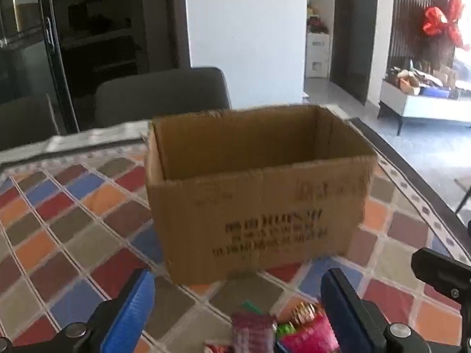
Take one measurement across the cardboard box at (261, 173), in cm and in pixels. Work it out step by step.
True size: about 19.9 cm
Edges: (253, 109), (273, 266)
Size in pixels = sqrt((273 - 253)^2 + (266 - 109)^2) = 158 px
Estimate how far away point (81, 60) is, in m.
2.732
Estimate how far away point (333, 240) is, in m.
0.334
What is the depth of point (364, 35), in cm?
254.5
